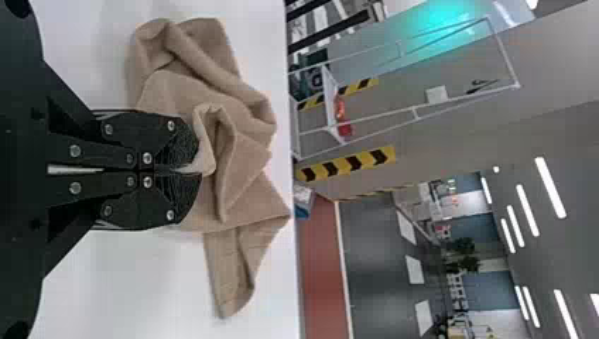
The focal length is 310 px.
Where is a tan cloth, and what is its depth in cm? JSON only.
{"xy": [188, 84], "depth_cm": 35.3}
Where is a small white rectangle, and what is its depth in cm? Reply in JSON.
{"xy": [423, 322], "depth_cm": 593.3}
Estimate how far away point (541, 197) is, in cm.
592.3
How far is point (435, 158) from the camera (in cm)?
227.3
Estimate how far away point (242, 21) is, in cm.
61.5
